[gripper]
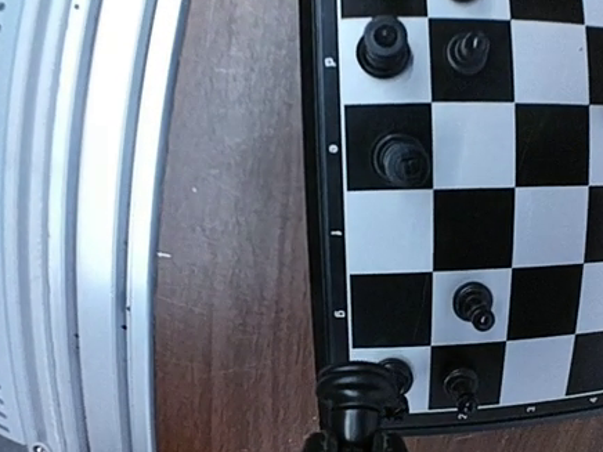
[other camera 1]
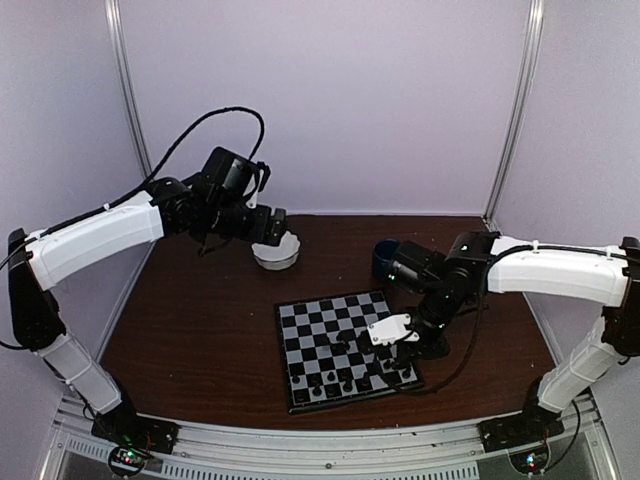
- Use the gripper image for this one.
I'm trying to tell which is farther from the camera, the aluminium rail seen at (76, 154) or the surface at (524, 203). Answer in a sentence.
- The aluminium rail seen at (76, 154) is the more distant one.
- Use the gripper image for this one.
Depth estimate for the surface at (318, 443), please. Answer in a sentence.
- I'd estimate 8.7 cm.
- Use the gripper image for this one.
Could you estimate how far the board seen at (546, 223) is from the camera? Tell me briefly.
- 16.2 cm from the camera.
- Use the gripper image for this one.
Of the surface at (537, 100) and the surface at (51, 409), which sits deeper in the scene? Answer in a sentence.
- The surface at (51, 409) is the farther one.
